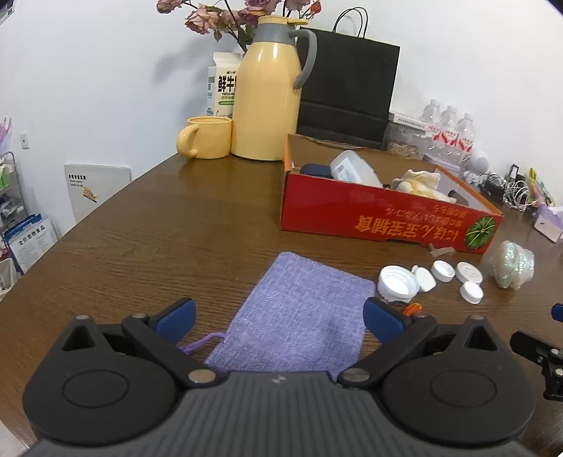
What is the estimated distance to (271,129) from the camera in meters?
0.490

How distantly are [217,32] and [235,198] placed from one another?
0.427m

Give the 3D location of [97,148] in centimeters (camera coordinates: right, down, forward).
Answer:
(-72.2, -34.4, 81.7)

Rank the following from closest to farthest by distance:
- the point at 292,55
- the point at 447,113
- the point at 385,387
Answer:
1. the point at 385,387
2. the point at 292,55
3. the point at 447,113

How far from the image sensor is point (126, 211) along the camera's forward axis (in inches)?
11.96

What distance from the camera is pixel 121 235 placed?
25.9 centimetres

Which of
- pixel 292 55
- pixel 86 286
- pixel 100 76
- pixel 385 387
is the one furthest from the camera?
pixel 100 76

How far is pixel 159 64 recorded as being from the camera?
2.121ft

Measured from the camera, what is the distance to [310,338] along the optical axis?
0.177 m

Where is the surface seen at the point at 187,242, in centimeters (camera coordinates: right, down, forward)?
(-9.7, 0.8, 26.4)

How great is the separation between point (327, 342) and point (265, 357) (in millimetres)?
47

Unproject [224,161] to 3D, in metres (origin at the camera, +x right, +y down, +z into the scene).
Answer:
(-0.109, -0.145, 0.500)

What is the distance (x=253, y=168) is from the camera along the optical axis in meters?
0.478

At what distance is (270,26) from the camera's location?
0.396 meters

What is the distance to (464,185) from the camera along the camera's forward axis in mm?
382

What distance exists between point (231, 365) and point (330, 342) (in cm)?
7.2

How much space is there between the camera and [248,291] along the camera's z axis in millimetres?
216

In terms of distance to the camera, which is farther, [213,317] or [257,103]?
[257,103]

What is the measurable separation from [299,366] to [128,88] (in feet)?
3.142

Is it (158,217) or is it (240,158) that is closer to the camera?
(158,217)

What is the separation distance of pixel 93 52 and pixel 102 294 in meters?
1.007

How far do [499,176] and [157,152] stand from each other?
115.3 cm

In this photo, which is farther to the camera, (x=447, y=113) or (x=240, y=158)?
(x=447, y=113)
